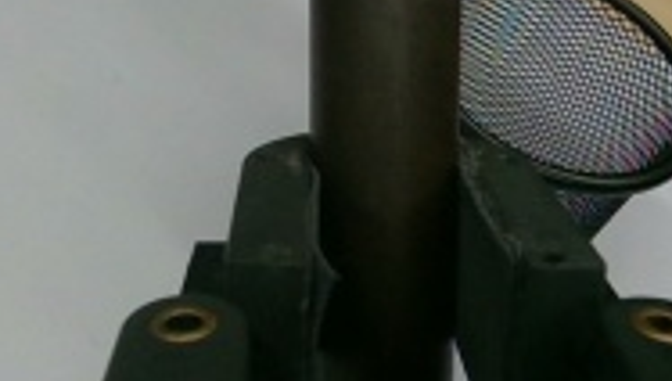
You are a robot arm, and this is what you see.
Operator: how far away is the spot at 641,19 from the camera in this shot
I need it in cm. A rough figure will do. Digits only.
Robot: 25
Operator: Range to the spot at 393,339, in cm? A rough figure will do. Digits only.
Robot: 8
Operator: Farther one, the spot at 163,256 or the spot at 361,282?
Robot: spot at 163,256
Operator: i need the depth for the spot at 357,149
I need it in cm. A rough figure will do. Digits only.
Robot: 8
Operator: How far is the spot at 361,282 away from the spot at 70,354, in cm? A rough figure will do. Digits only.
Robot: 19
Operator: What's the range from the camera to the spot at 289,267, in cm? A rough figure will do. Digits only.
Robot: 7
